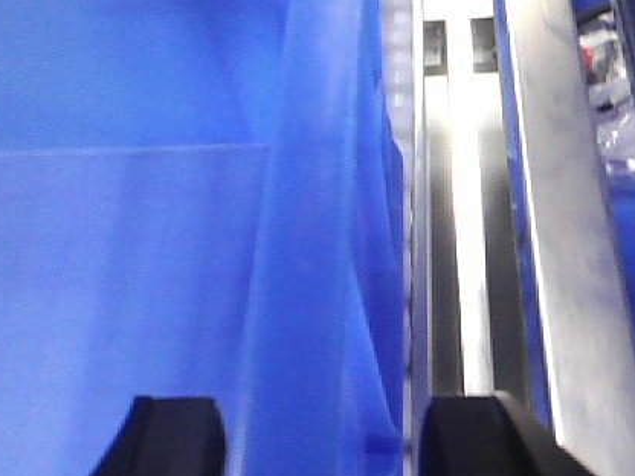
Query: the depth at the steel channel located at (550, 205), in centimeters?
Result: Approx. 34.3 cm
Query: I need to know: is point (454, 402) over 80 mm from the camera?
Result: Yes
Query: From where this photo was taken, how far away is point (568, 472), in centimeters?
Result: Approx. 8.8 cm
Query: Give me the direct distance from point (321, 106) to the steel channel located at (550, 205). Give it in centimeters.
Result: Approx. 23.4 cm
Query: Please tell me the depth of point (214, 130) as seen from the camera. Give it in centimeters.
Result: Approx. 32.6 cm
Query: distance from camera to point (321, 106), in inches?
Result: Approx. 5.3 in
